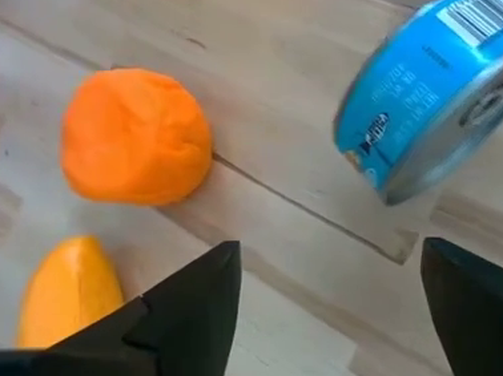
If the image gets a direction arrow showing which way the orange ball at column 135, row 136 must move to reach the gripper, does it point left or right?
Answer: Right.
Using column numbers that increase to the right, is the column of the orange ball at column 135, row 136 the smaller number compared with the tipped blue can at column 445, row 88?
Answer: Yes.
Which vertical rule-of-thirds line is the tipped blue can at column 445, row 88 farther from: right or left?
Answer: Left.
